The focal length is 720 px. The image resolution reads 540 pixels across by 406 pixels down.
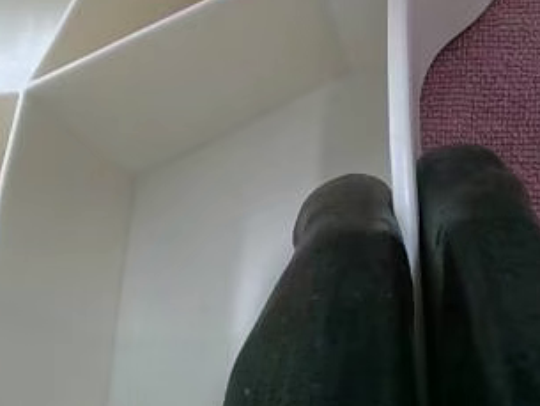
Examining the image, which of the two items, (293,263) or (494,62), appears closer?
(293,263)

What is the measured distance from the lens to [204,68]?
13.4cm

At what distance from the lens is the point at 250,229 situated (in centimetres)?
14.0

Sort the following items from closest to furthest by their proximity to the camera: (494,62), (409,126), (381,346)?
(381,346) < (409,126) < (494,62)

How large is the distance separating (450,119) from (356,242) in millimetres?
62

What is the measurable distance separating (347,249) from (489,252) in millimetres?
14

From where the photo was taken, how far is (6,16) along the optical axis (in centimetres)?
19.0

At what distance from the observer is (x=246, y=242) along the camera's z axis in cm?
14.0

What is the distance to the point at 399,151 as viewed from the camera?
0.304ft

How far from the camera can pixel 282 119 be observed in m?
0.15

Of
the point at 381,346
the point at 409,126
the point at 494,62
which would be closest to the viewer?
the point at 381,346

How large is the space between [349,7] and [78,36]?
5.1 centimetres

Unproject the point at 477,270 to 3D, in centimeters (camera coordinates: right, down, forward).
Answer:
(1.8, 0.6, 6.3)

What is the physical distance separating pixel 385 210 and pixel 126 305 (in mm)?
79

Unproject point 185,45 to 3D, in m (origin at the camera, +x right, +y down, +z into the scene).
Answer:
(-0.015, -0.028, 0.128)

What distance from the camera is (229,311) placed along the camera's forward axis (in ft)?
0.45

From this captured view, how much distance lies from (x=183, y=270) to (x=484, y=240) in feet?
0.29

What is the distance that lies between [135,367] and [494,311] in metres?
0.09

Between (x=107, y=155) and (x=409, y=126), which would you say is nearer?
(x=409, y=126)

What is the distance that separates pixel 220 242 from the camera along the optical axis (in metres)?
0.14

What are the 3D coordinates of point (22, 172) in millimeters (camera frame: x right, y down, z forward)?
(-43, -6, 131)

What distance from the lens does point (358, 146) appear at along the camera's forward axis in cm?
13.9

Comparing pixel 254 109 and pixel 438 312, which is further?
pixel 254 109
